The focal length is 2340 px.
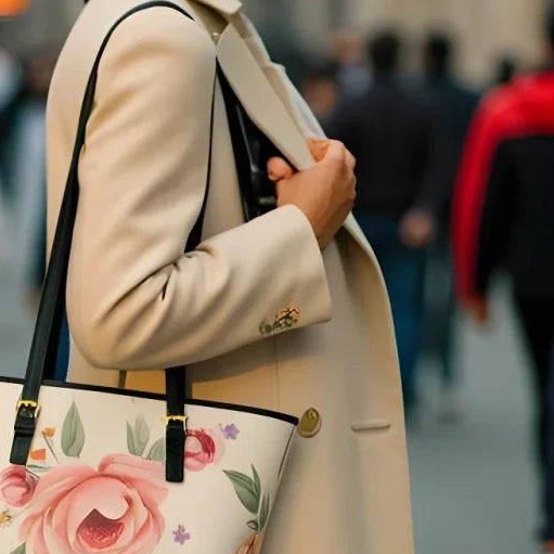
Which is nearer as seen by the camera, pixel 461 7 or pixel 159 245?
pixel 159 245

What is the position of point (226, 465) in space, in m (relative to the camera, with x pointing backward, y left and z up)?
(-2.67, 0.06, -0.22)

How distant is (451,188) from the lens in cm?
1224

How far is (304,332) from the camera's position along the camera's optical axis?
2.90 meters

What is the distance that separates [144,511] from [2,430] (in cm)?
19

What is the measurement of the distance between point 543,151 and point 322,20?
65576mm

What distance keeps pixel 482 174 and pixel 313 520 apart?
6.27 meters

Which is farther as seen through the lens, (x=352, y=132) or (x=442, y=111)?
(x=442, y=111)

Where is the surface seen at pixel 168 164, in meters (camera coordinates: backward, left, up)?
(-2.68, 0.12, 0.13)

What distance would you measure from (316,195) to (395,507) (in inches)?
17.3

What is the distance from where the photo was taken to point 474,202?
927 cm

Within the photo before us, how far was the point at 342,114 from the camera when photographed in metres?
11.9

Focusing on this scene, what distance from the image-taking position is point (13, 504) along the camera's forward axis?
104 inches

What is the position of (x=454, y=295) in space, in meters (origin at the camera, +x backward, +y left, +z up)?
(-13.15, -1.00, -0.10)

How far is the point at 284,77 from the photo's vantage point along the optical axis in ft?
9.95

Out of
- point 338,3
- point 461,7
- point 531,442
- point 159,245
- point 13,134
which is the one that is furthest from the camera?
point 338,3

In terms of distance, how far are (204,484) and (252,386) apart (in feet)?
0.83

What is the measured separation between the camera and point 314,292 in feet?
9.25

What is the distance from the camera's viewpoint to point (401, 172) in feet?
39.0

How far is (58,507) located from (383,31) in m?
9.71

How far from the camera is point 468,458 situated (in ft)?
35.8

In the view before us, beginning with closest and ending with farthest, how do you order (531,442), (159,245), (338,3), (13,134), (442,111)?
(159,245), (531,442), (442,111), (13,134), (338,3)

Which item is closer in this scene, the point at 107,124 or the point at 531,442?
the point at 107,124
